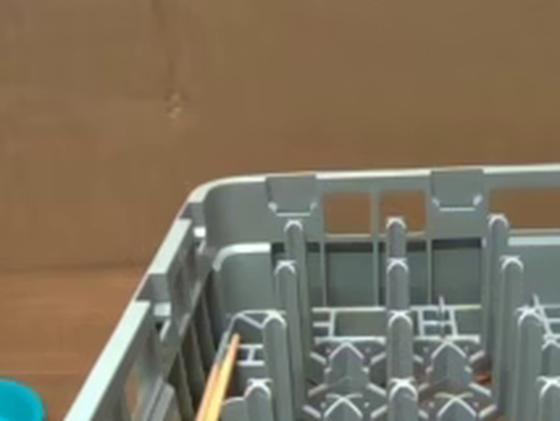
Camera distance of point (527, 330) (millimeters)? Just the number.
389

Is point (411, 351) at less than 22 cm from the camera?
No

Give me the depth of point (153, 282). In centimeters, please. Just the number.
38.2

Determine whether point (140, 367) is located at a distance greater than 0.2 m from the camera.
Yes

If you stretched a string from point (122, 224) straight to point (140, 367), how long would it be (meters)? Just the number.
0.310

